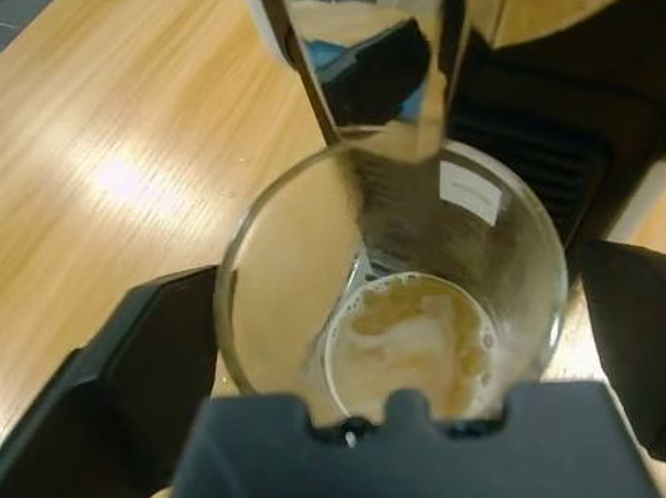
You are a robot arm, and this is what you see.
farther one between the spot at 110,244 and the spot at 127,131:
the spot at 127,131
depth of the spot at 145,145:
0.29 meters
farther item, the spot at 33,125 vs the spot at 70,3:
the spot at 70,3
the spot at 198,286 camera range:
0.11 meters
sensor-to-spot at 600,292 distance:
0.10 meters
Distance (the spot at 70,3, the spot at 33,125):
0.12 meters
